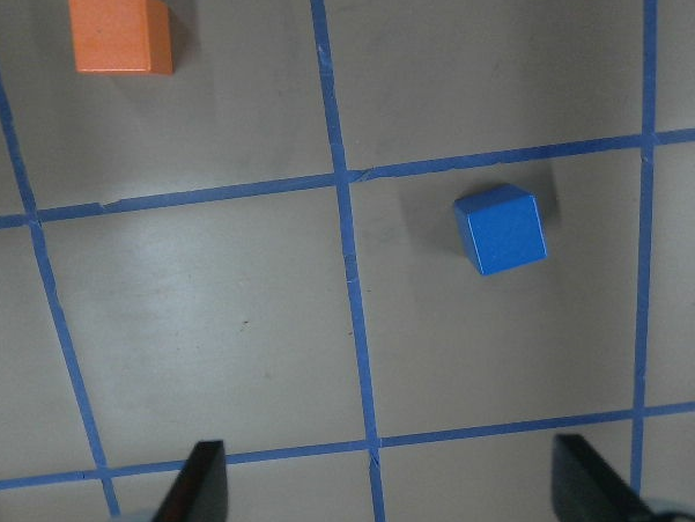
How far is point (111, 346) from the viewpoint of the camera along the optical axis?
0.45 metres

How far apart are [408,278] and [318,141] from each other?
0.430 ft

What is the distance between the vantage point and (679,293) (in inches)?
17.57

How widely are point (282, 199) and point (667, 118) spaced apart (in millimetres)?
300

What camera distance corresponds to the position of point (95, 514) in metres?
0.50

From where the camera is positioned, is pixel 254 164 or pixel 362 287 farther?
pixel 362 287

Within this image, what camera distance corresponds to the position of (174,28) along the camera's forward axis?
38.5 cm

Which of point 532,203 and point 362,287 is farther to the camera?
point 362,287

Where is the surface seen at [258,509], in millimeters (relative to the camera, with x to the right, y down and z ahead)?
(-83, 231, 501)

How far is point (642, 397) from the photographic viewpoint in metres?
0.47

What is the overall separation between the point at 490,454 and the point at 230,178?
33.2 centimetres

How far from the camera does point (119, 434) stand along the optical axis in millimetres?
477

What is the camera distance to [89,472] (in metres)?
0.49

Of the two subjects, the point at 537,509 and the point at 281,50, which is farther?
the point at 537,509

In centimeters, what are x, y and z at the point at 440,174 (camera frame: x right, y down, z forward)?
(7.2, -6.7, 41.6)

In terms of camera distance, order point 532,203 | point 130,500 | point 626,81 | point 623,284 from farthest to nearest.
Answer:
point 130,500
point 623,284
point 626,81
point 532,203

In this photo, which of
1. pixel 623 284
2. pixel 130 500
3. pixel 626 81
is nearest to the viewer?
pixel 626 81

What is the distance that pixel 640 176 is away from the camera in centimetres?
41.9

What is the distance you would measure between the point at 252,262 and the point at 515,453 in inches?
11.43

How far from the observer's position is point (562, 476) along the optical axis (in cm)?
13.9

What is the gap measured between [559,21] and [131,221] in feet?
1.17

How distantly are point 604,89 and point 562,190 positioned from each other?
79mm

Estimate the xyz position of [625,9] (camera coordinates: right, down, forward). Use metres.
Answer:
(0.200, -0.181, 0.385)
